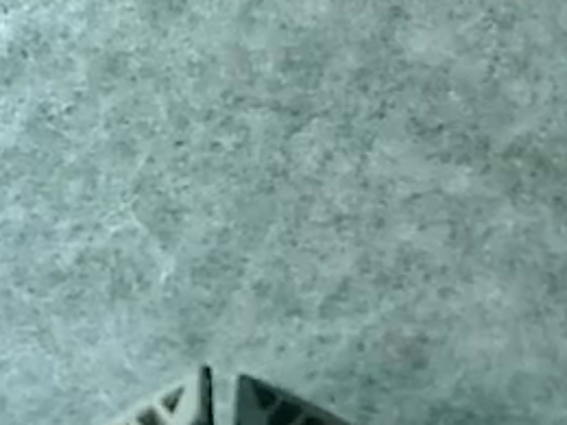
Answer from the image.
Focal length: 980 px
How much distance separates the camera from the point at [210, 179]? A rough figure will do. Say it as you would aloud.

seventeen centimetres

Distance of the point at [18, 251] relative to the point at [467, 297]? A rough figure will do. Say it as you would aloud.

eight centimetres

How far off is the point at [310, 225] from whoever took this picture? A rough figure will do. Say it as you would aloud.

sixteen centimetres

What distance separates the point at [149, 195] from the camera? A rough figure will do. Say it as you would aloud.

seventeen centimetres

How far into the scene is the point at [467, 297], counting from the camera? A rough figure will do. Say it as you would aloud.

sixteen centimetres

